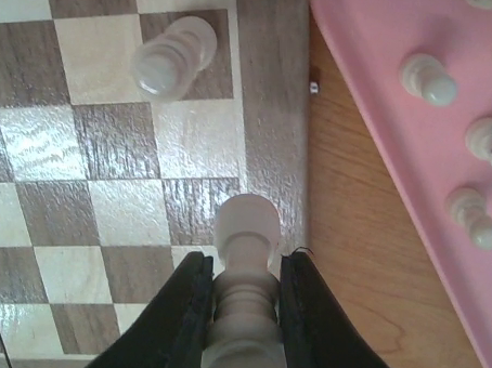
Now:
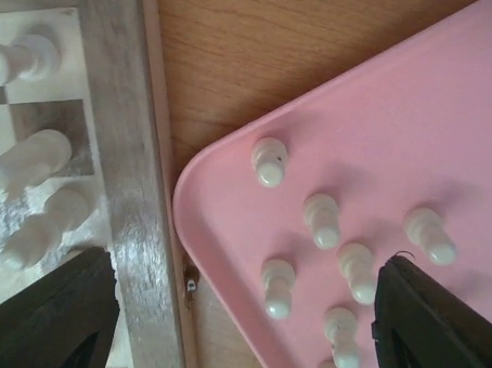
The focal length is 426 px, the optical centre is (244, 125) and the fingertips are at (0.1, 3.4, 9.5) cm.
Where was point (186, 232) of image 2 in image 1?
[323, 5]
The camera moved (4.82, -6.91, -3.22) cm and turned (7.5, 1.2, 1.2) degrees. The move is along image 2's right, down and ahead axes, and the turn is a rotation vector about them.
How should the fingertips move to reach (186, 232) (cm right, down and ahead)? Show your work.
In image 1: (323, 5)
Lens distortion: small
Without the rotation = (323, 5) rotated by (-7.5, -1.2, -1.2) degrees = (310, 62)
Disparity in y = 62 - 232 = -170 px
Pixels from centre = 62 - 125 = -63 px
Depth = (focal length · move down - pixels from centre · move ahead) / disparity = (426 · (-6.91) - (-63) · (-3.22)) / (-170) = (-2943.66 - 202.86) / (-170) = -3146.52 / (-170) = 18.5 cm
Right of the camera = (x - centre x) · depth / focal length = (186 - 244) · 18.5 / 426 = -2.5 cm
Down from the camera = (y - centre y) · depth / focal length = (232 - 125) · 18.5 / 426 = 4.6 cm
Offset = (right, down, depth) - fingertips = (-2.5, 4.6, 18.5) - (0.1, 3.4, 9.5) = (-2.6, 1.2, 9.0) cm
Between the fingers? no
